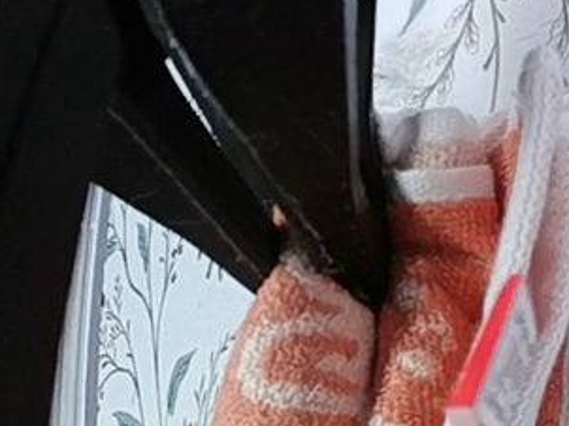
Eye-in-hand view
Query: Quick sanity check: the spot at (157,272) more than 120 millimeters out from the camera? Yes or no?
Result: yes
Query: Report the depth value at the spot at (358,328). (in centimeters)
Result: 10.8 centimeters
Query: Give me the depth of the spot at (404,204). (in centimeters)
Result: 11.6 centimeters
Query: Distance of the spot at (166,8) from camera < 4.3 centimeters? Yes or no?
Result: no
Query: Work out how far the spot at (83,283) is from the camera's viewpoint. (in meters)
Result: 0.333 meters
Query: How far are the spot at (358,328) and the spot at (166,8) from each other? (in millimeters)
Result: 64 millimeters
